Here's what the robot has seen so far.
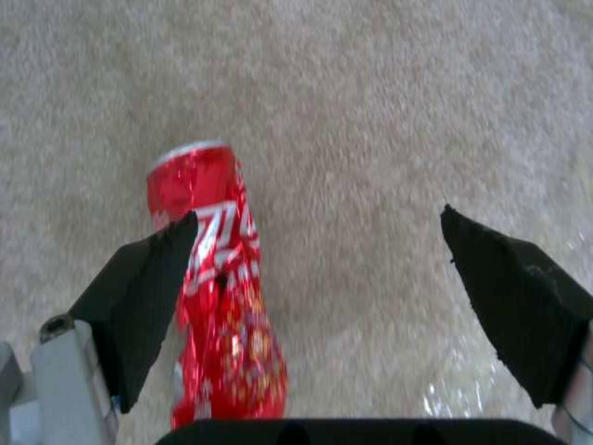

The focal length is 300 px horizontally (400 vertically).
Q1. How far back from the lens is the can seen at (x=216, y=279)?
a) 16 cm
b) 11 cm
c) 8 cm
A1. a

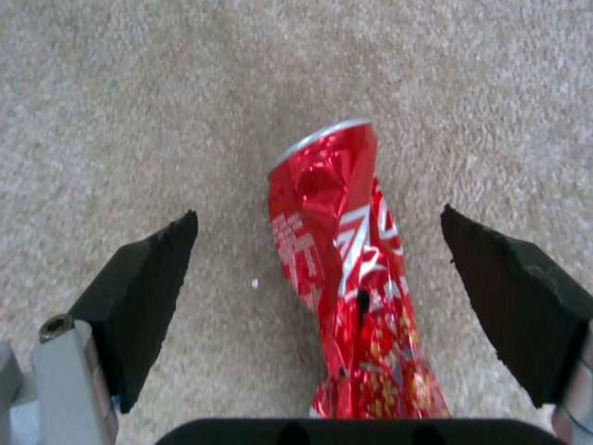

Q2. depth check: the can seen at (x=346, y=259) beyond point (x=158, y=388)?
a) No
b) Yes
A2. a

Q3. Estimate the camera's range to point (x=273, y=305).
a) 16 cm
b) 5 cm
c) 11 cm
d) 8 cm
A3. a

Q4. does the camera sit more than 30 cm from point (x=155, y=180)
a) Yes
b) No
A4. b

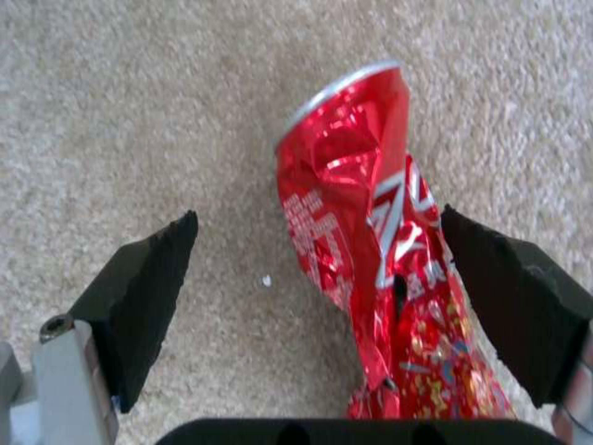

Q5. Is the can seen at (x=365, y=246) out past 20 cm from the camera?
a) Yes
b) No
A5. b

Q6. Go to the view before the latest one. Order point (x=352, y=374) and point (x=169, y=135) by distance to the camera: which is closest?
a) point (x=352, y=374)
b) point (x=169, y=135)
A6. a

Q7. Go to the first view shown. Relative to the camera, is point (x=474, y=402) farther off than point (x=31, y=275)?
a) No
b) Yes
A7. b

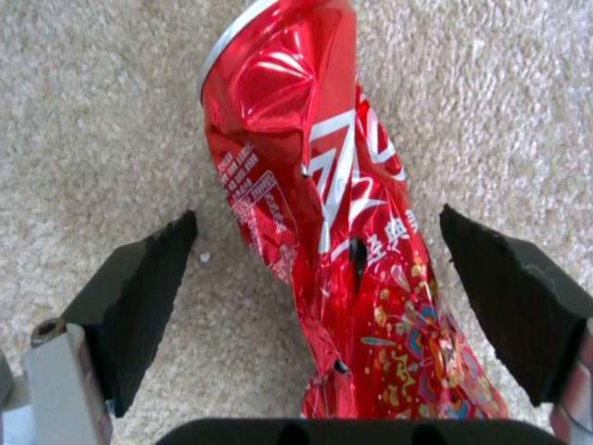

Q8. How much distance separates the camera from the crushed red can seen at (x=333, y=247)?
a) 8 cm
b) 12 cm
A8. a

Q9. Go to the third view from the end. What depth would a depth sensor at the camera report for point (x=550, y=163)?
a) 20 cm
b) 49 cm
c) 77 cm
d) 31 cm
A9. a

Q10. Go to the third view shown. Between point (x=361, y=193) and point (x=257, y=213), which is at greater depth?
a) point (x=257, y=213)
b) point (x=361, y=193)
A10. a

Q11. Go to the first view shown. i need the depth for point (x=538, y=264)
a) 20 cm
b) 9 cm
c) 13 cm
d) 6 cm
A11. b

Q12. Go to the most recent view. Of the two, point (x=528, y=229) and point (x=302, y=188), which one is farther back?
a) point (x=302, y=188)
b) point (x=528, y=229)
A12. b

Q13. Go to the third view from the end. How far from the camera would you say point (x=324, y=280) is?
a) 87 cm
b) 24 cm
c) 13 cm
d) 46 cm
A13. c

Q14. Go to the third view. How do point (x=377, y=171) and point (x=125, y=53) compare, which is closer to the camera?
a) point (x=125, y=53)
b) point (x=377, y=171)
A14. b

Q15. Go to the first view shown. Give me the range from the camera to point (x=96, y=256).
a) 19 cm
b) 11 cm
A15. a

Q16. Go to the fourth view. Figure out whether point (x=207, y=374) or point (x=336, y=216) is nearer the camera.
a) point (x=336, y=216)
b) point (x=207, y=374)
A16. a

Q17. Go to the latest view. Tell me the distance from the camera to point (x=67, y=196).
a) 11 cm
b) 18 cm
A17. a

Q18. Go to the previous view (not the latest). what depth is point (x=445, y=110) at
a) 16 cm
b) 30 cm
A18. a

